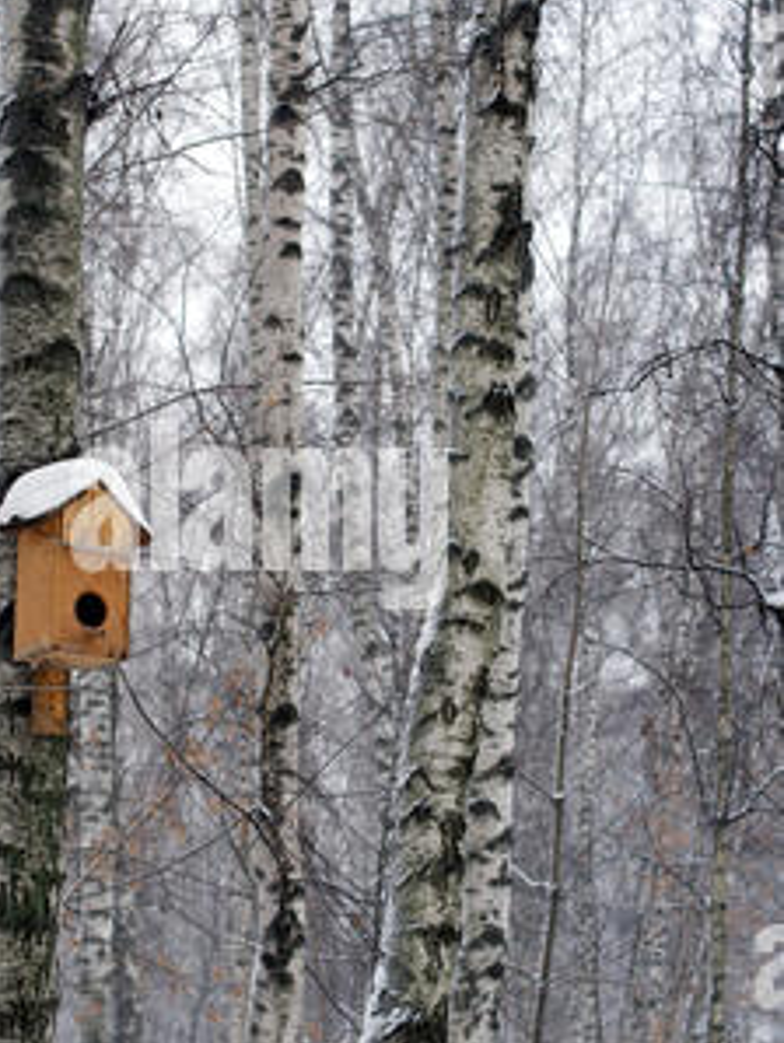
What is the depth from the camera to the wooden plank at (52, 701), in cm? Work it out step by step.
Opposite edges: (50, 664), (50, 737)
Actual span across the line of sight ≈ 13.7 cm
Span in the image = 737 − 664 = 73 px
Focal length ≈ 1520 px
Depth = focal length × actual span ÷ span in the image = 1520 × 13.7 ÷ 73 = 285.3 cm
